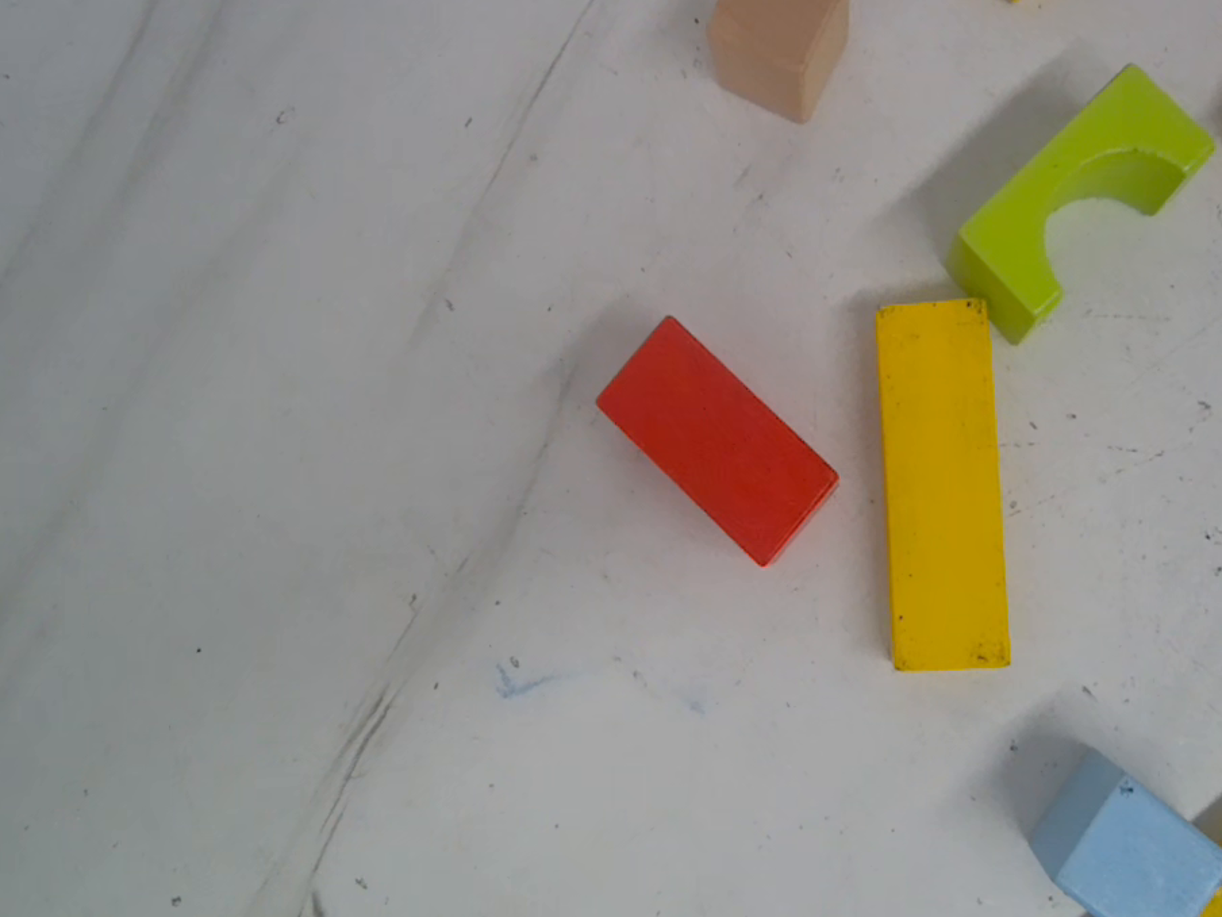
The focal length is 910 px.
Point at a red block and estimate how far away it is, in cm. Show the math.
Position in the image: (717, 441)
Edge pixels: (631, 358), (801, 523)
Size in pixels = sqrt((801 - 631)^2 + (523 - 358)^2) = 237 px
Physical size: about 5.8 cm
Depth = focal length * physical size / size in pixels = 910 * 5.8 / 237 = 22.3 cm
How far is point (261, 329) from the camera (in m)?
0.272
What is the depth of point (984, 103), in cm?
26.0
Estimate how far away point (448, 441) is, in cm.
26.5
